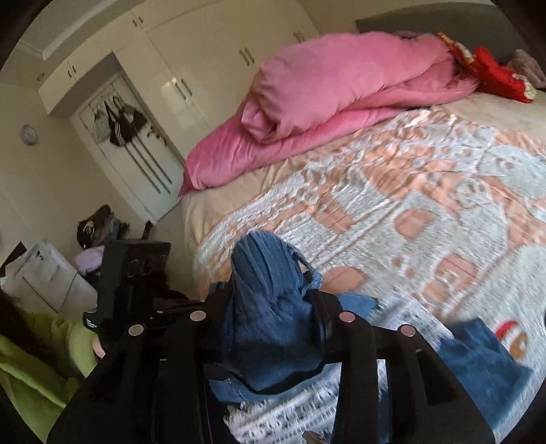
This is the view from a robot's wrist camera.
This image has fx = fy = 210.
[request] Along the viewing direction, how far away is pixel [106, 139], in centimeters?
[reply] 190.5
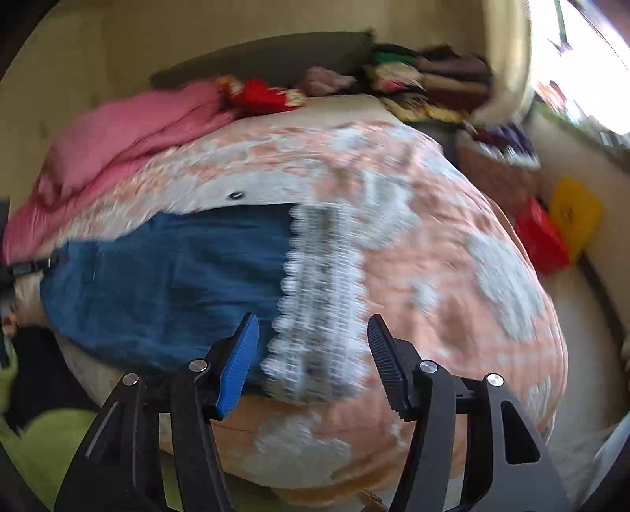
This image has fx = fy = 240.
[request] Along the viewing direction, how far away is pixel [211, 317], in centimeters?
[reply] 19.4
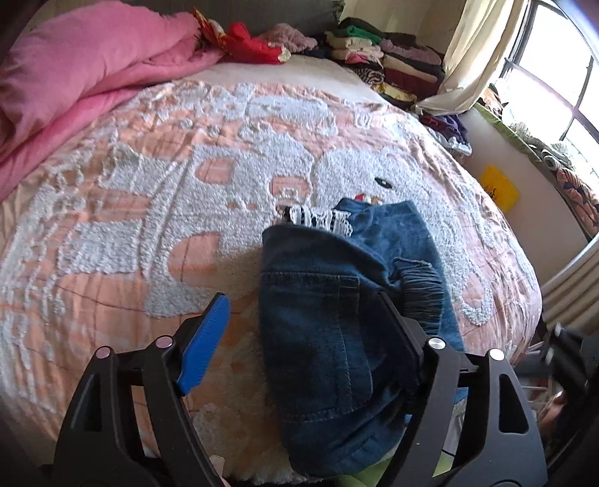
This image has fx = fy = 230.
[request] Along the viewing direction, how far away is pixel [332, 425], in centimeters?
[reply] 10.1
